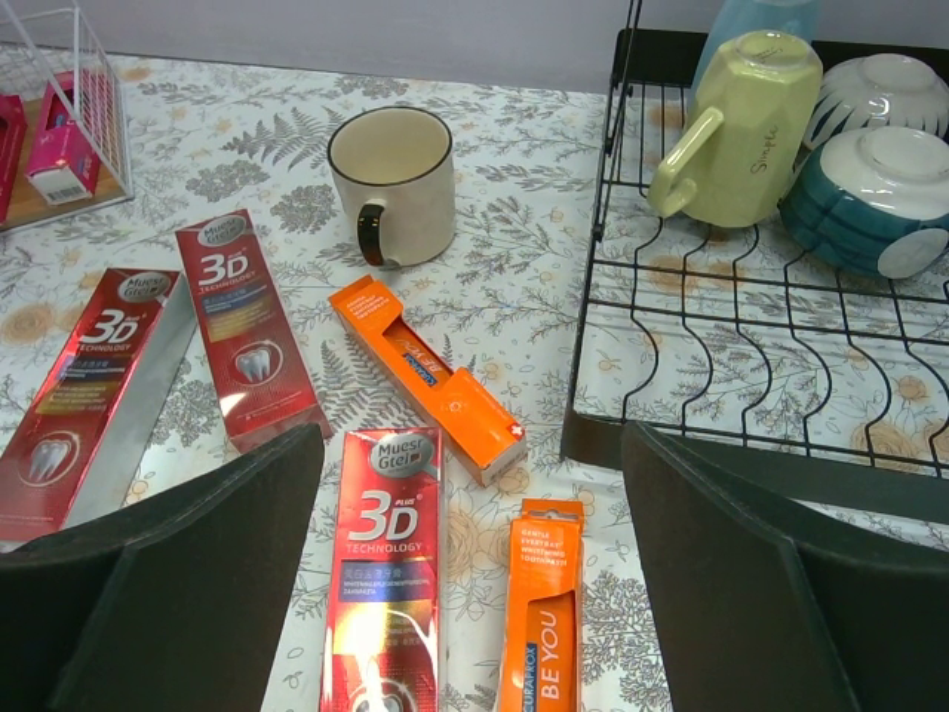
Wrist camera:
Does the red carton seen at (x=258, y=370) fall inside the right half of the frame?
A) no
B) yes

A)

If a plan requires the cream mug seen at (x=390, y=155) to be left of the gripper in the camera view, is that requirement met?
A) no
B) yes

B)

Would nudging the cream mug a little to the left in the camera's view make the gap between the cream mug and the gripper larger or smaller?
A) larger
B) smaller

A)

Sorting the image centre and the red carton seen at (x=258, y=370) by x ascending, which comes first, the object or the centre?
A) the object
B) the centre

A)

